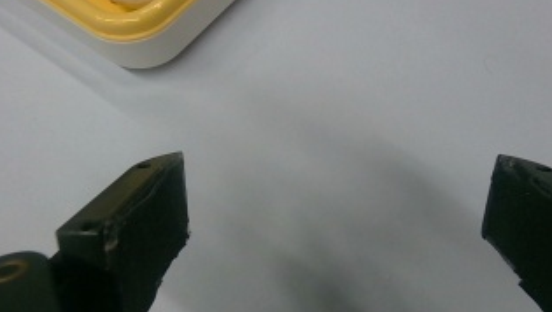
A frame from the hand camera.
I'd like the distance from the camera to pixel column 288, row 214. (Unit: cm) 15.9 centimeters.
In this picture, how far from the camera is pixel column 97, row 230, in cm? It's 6.3 centimeters away.
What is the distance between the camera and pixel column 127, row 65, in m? It's roughly 0.177 meters from the lens.
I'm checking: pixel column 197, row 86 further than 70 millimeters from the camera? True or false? true
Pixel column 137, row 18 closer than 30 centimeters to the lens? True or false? true
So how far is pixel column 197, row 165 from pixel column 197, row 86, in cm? Just about 4.1 centimeters.
